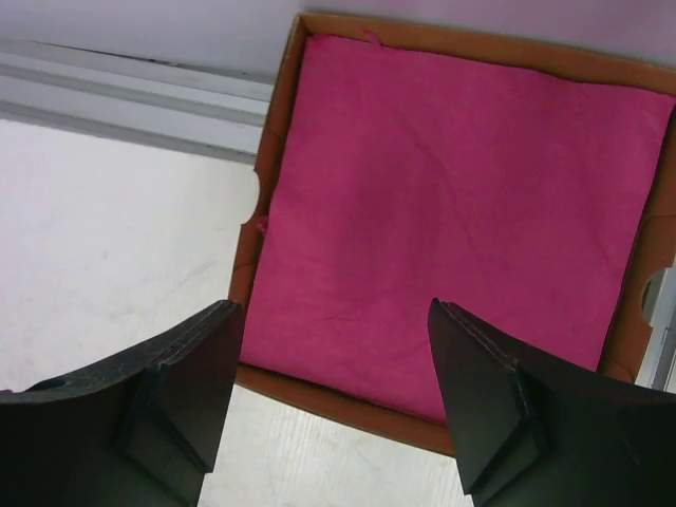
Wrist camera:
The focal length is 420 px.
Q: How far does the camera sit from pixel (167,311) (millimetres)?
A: 306 mm
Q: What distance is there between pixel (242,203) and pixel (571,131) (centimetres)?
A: 20.8 cm
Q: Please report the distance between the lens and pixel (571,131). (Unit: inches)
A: 8.7 in
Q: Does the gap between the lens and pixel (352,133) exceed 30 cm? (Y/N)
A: N
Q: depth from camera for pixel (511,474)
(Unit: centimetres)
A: 8.2 cm
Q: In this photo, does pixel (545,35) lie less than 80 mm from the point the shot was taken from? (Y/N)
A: N
